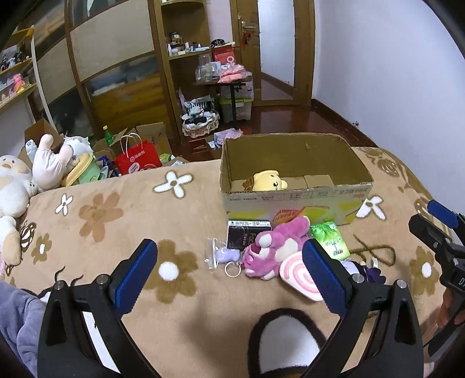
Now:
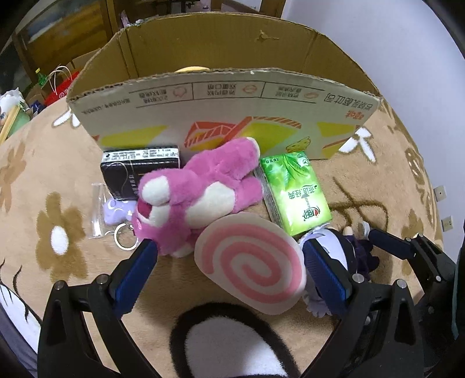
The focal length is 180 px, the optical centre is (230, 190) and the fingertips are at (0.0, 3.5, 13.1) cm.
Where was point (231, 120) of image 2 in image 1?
[296, 208]
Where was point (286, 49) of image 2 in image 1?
[321, 152]
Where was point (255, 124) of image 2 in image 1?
[307, 209]
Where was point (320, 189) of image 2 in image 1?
[343, 240]
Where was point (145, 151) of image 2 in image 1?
[253, 222]
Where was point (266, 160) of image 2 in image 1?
[313, 227]
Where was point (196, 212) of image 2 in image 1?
[279, 252]
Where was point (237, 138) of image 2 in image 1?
[299, 216]
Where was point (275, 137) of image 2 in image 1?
[317, 214]
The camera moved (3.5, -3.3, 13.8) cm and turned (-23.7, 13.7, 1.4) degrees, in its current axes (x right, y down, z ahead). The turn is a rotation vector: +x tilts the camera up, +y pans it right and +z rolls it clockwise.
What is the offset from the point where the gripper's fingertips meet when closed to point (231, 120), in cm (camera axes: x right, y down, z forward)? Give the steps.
Match in image 1: (296, 208)
Lens distortion: too large to triangulate
Depth by eye ≈ 11.6 cm
Right of the camera ≈ 0.1 cm
Down from the camera ≈ -4.8 cm
From the fingertips = (right, down, depth) − fingertips = (0.1, -4.8, 11.6) − (0.0, 3.5, 13.1) = (0.1, -8.3, -1.5) cm
Would closing now pinch that exact spot? no
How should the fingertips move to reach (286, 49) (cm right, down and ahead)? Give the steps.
Match in image 1: (321, 152)
Lens distortion: too large to triangulate
Depth by eye ≈ 17.6 cm
Right of the camera ≈ 7.5 cm
Down from the camera ≈ -18.7 cm
From the fingertips = (right, down, depth) − fingertips = (7.5, -18.7, 17.6) − (0.0, 3.5, 13.1) = (7.5, -22.2, 4.5) cm
Would closing now pinch that exact spot? no
